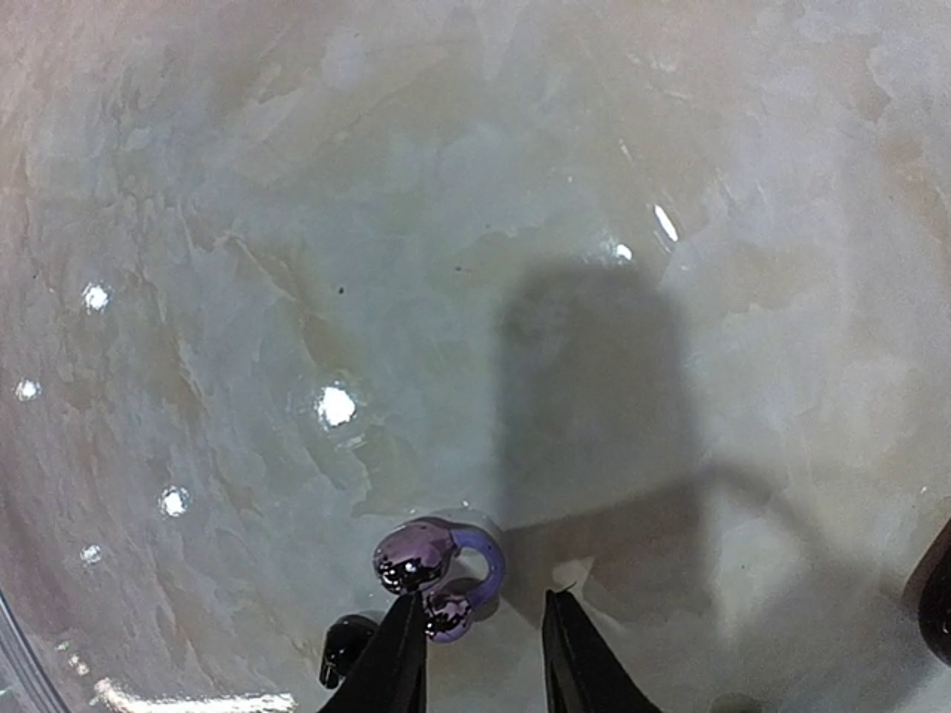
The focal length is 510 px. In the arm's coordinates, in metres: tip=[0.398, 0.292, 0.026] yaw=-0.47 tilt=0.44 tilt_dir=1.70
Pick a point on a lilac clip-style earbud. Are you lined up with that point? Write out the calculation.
Lilac clip-style earbud: pixel (413, 556)
Going straight down, the gripper lands at: (500, 579)
Gap right in the picture: about -0.017 m
Gap up in the picture: about 0.008 m
Picture right, in the arm's axes = (cos(yaw), sin(yaw)) = (cos(-0.47), sin(-0.47)) = (0.892, -0.453)
Picture up, in the arm's axes = (-sin(yaw), cos(yaw)) = (0.453, 0.892)
Move = gap right * picture right + gap up * picture up = -0.017 * (0.892, -0.453) + 0.008 * (0.453, 0.892) = (-0.012, 0.015) m
New position = tip + move = (0.398, 0.292) + (-0.012, 0.015) = (0.386, 0.307) m
Length of the move = sqrt((-0.012)^2 + 0.015^2) = 0.019 m
Lined up (within 0.02 m)? 0.019 < 0.02, so yes
